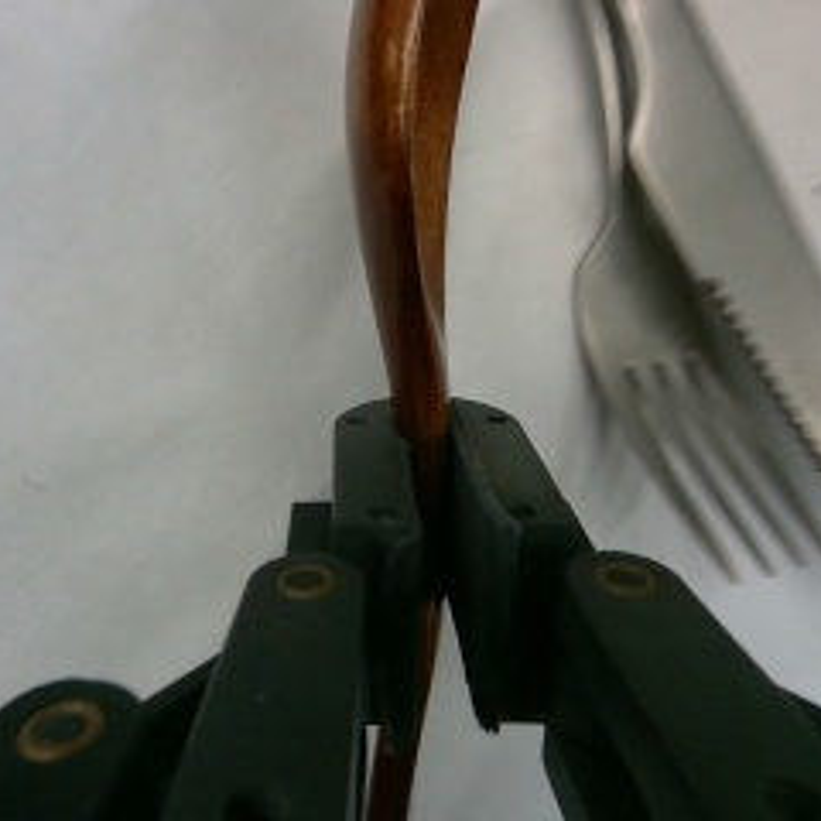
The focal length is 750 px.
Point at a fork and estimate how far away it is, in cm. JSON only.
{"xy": [692, 408], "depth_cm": 13.0}
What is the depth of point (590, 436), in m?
0.13
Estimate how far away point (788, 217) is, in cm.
12.2
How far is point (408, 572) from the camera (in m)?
0.07
